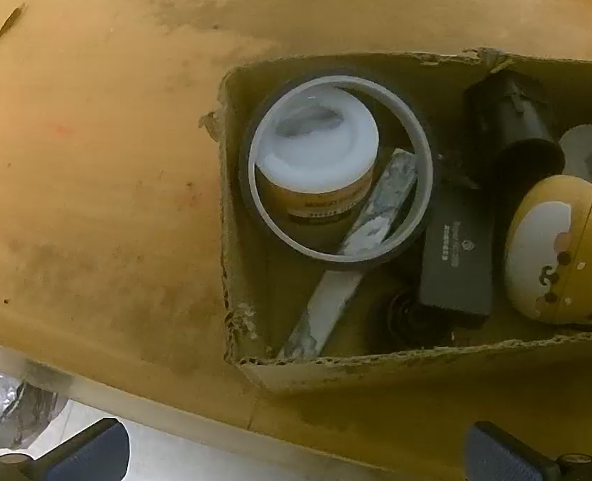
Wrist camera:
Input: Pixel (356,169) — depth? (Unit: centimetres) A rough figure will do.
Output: 21 centimetres
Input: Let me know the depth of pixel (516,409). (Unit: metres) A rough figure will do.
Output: 0.23 metres
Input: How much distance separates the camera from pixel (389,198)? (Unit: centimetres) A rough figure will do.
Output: 24 centimetres
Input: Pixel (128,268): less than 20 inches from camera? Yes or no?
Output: yes
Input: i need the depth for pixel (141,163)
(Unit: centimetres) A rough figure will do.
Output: 29 centimetres
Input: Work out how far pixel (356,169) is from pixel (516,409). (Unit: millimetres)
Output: 137 millimetres
